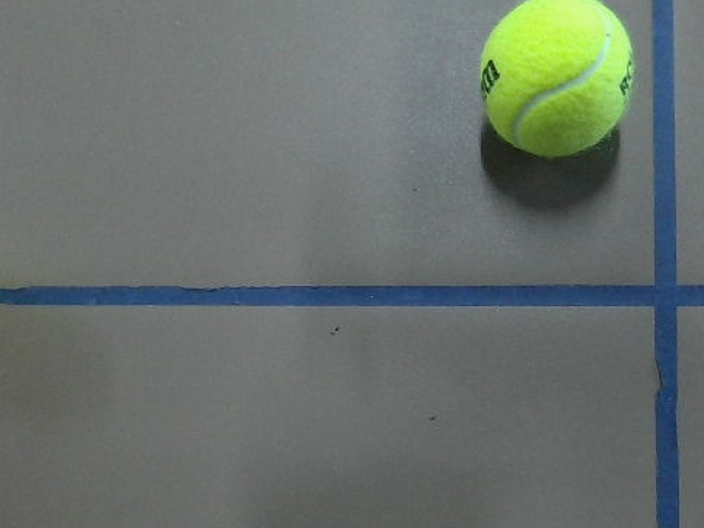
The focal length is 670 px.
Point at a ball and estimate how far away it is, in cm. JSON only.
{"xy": [558, 66], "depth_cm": 27.0}
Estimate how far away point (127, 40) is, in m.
0.365
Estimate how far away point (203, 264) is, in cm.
35.0
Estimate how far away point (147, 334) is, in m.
0.350
